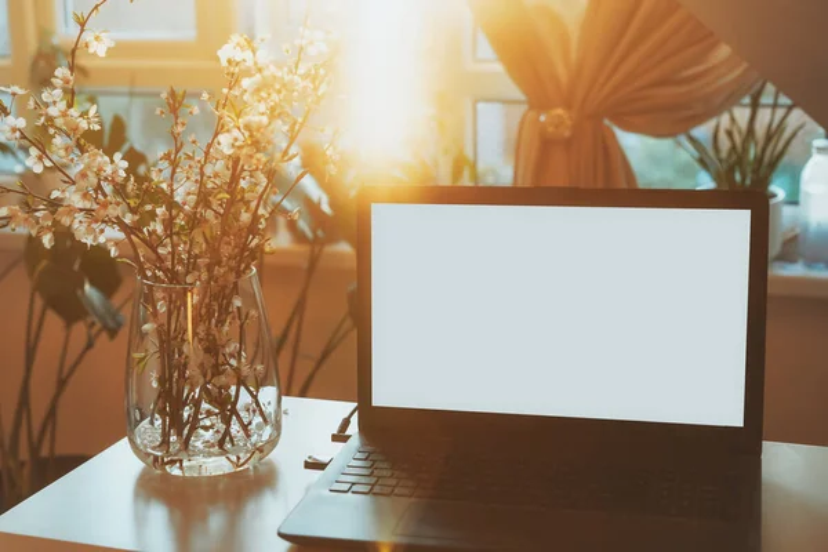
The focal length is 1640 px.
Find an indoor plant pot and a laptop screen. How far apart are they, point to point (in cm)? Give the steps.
Indoor plant pot: pixel (772, 218), depth ≈ 225.9 cm
Laptop screen: pixel (562, 311), depth ≈ 156.8 cm
Offset in the image plane ≈ 36.8 cm
Depth offset = 225.9 − 156.8 = 69.1 cm
Straight-line distance = √(offset in the image plane² + depth offset²) = √(36.8² + 69.1²) = 78.3 cm
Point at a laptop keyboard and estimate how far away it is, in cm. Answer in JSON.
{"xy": [540, 485], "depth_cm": 149.6}
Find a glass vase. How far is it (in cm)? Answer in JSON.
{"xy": [202, 377], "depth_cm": 151.7}
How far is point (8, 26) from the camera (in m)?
2.650
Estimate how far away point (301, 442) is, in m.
1.657
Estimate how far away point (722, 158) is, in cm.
226.9
